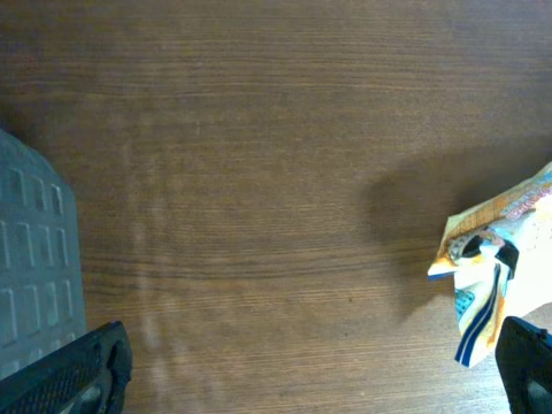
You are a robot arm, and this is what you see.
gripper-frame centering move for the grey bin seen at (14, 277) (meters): left by 0.17; down by 0.06
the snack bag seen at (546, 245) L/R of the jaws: right
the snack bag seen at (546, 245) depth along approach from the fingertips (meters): 0.18
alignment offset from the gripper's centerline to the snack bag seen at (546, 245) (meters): right by 0.19; down by 0.09
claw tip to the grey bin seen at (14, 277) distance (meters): 0.21
